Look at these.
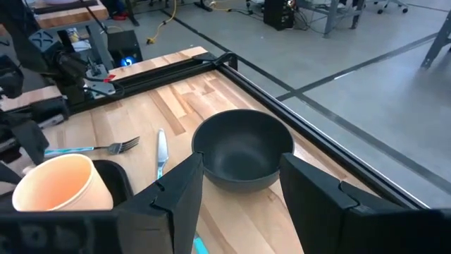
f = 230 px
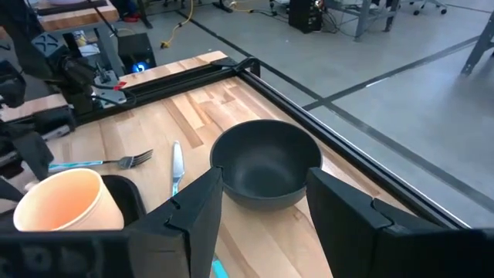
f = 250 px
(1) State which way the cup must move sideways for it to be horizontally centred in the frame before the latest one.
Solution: right
